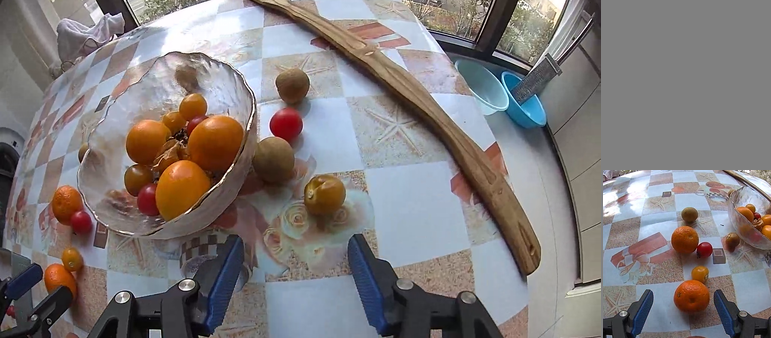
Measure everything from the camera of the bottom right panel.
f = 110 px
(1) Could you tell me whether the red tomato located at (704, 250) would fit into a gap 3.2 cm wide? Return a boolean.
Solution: true
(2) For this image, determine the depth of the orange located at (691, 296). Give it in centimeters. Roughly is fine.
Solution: 10 cm
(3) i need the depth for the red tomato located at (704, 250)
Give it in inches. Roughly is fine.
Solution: 6 in
